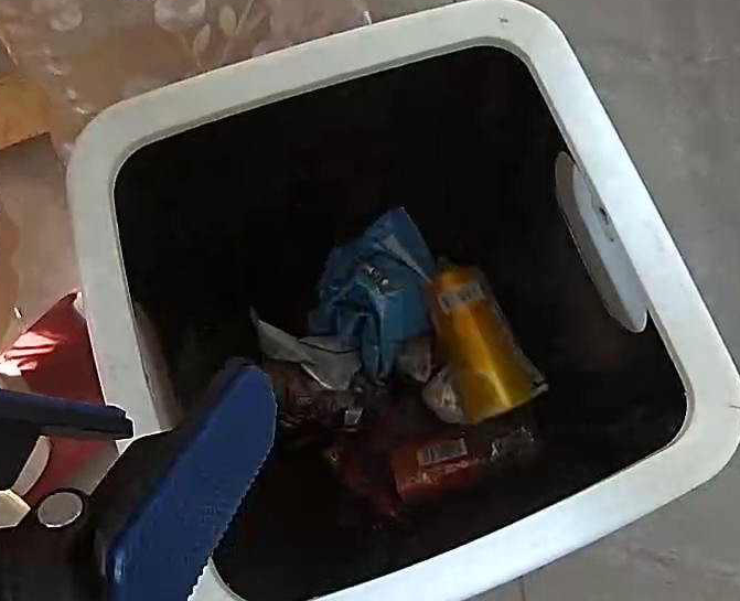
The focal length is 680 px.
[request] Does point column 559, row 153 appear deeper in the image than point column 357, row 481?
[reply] No
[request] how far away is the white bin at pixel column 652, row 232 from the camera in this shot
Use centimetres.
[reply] 22.8
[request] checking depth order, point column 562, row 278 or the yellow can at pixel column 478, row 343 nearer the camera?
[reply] point column 562, row 278
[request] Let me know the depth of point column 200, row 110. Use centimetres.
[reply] 24.9
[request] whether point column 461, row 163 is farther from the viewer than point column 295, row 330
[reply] No
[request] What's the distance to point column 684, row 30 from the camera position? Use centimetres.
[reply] 58.8
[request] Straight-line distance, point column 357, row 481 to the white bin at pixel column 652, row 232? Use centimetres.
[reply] 29.4
